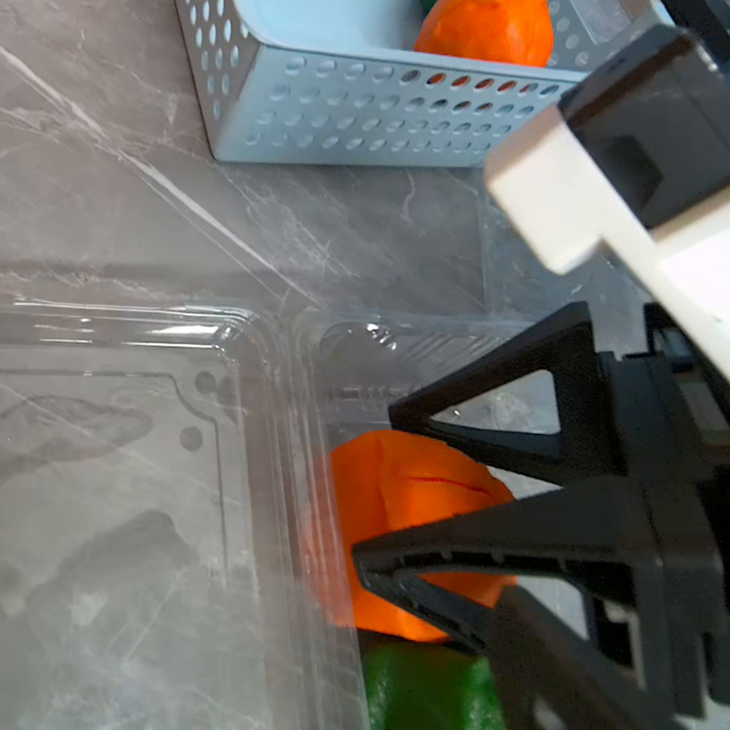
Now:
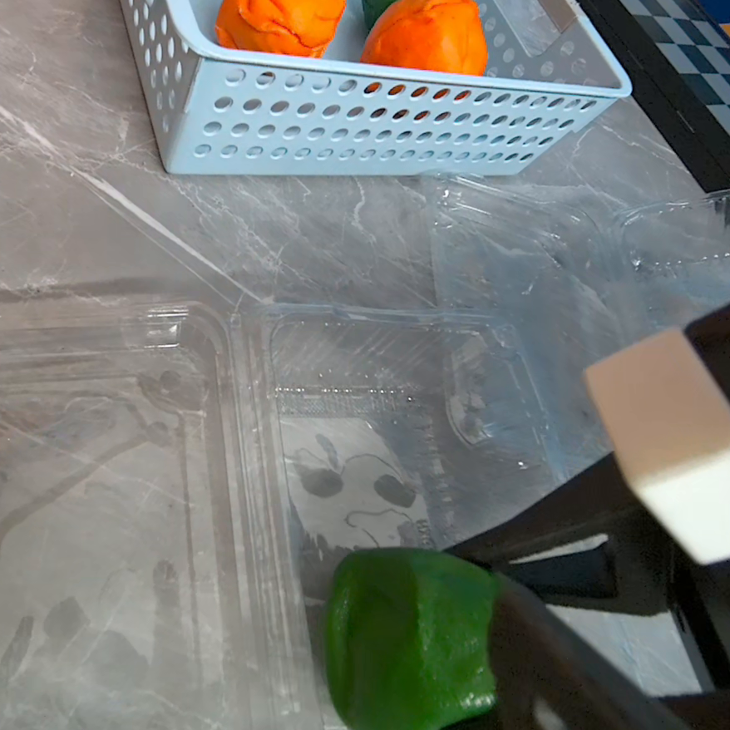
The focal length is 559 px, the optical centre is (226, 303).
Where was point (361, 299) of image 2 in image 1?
[408, 297]
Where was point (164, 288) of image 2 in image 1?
[211, 280]
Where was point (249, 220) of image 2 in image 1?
[297, 211]
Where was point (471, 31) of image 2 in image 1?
[538, 17]
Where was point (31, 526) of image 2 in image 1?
[78, 519]
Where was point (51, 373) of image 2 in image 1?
[99, 365]
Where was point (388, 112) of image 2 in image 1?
[449, 104]
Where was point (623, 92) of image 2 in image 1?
hidden
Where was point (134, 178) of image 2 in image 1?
[182, 164]
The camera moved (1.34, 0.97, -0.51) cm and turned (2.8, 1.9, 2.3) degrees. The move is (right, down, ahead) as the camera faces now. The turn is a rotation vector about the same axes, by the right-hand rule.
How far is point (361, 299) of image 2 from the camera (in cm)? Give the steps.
Match in image 1: (408, 297)
Lens distortion: small
Without the rotation = (408, 297) rotated by (-2.8, -1.9, -2.3) degrees = (388, 317)
Parallax in x = 388 − 361 = 27 px
Pixels from centre = 388 − 226 = 162 px
Depth = (focal length × move right − pixels from centre × move ahead) ÷ parallax = (559 × 1.34 − 162 × (-0.51)) ÷ 27 = (749.06 − (-82.62)) ÷ 27 = 831.68 ÷ 27 = 30.8 cm
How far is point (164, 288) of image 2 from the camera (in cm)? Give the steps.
Match in image 1: (211, 280)
Lens distortion: small
Without the rotation = (211, 280) rotated by (-2.8, -1.9, -2.3) degrees = (192, 308)
Parallax in x = 192 − 164 = 28 px
Pixels from centre = 192 − 226 = -34 px
Depth = (focal length × move right − pixels from centre × move ahead) ÷ parallax = (559 × 1.34 − (-34) × (-0.51)) ÷ 28 = (749.06 − 17.34) ÷ 28 = 731.72 ÷ 28 = 26.1 cm
